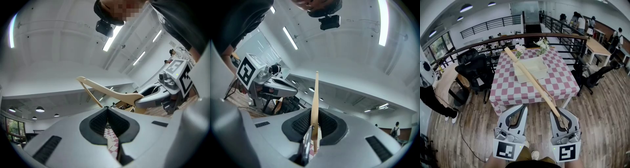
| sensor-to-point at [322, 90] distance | 6.45 m |
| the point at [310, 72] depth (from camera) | 2.65 m |
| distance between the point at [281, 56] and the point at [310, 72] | 2.30 m |
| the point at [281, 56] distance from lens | 2.69 m |
